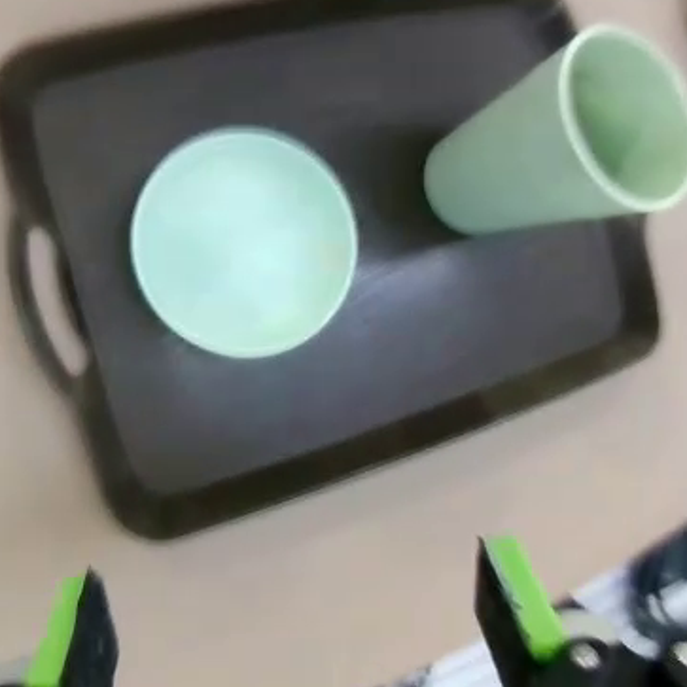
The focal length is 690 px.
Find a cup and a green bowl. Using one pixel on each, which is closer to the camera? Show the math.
Cup: pixel (510, 158), depth ≈ 31.4 cm
Green bowl: pixel (245, 224), depth ≈ 38.3 cm
Compare the depths: 31.4 < 38.3
Closer: cup
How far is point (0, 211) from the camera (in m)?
0.371
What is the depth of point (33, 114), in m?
0.372
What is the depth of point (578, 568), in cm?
44.7
